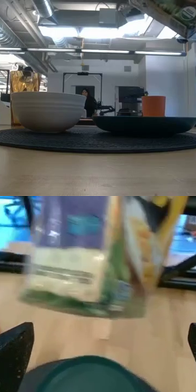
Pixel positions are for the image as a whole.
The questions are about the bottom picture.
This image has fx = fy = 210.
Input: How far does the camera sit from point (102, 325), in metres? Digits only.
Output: 0.496
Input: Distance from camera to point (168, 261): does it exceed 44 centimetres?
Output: yes
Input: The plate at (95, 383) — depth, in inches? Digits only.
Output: 15.1
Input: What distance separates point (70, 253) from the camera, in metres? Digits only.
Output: 0.128
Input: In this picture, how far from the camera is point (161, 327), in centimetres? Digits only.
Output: 49.2
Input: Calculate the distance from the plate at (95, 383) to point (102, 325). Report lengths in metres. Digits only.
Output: 0.144
